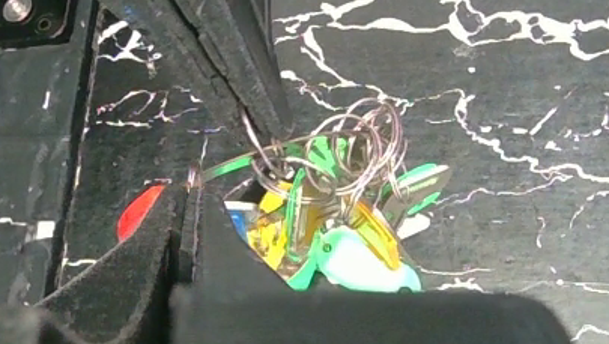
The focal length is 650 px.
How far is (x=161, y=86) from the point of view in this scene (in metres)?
0.356

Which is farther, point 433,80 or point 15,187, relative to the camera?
point 15,187

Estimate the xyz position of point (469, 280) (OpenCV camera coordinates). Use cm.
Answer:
(7.1, 4.7, 30.1)

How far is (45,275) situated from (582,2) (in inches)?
12.02

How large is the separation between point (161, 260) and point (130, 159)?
26.3 cm

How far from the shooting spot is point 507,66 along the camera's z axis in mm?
327

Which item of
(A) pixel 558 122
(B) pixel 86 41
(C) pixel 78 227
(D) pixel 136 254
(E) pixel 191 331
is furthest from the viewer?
(B) pixel 86 41

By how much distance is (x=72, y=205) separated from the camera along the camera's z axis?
13.52 inches

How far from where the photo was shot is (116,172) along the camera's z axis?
13.58 inches

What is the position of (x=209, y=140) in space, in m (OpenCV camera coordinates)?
(-0.051, -0.017, 0.341)

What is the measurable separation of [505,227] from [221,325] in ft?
0.943

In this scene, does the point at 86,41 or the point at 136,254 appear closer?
the point at 136,254

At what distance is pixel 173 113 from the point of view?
350 mm

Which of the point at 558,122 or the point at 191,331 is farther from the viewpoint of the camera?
the point at 558,122

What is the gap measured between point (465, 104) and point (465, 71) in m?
0.018

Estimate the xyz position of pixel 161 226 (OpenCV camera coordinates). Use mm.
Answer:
(-25, 9, 112)

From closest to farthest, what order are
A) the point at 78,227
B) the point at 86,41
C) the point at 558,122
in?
the point at 558,122
the point at 78,227
the point at 86,41

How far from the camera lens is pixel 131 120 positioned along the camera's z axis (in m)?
0.353

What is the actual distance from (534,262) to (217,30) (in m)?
0.209

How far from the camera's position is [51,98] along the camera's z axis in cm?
36.9

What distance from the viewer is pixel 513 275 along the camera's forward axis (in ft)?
0.979

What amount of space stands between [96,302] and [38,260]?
289 millimetres

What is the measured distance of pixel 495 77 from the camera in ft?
1.070
